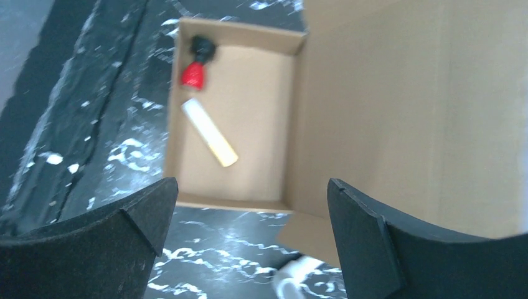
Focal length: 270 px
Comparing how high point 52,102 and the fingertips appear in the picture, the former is higher.
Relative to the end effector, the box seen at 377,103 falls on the right.
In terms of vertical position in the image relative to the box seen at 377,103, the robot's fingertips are further down.
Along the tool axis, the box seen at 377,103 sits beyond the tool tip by 5.6 inches.
